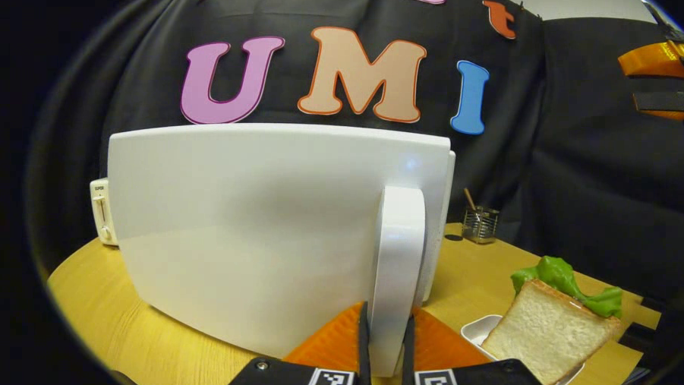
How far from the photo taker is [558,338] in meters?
0.105

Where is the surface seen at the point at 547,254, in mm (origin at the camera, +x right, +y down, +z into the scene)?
(807, 284, 680)

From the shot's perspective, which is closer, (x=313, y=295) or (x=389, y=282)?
(x=389, y=282)

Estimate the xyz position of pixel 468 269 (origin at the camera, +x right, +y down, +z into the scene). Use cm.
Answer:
(24.9, 17.8, 41.5)

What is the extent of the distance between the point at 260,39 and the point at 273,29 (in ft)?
0.161

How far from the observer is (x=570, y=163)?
22.36 inches

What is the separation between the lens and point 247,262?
136 millimetres

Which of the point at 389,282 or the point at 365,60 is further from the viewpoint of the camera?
the point at 365,60

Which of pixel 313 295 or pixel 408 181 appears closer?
pixel 408 181

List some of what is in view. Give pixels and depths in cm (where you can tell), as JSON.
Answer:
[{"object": "desk", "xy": [128, 332]}, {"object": "door", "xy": [265, 225], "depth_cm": 12.8}, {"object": "sandwich", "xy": [546, 328], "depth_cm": 12.1}]

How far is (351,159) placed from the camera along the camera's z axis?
115mm

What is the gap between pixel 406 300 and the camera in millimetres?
98

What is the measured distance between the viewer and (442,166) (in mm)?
111

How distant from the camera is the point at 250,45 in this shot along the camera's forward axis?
1.719ft

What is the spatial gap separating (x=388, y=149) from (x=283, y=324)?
0.484ft

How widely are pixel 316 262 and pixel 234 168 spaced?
2.89 inches

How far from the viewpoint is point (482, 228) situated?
563 millimetres

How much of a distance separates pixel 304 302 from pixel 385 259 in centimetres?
7.5
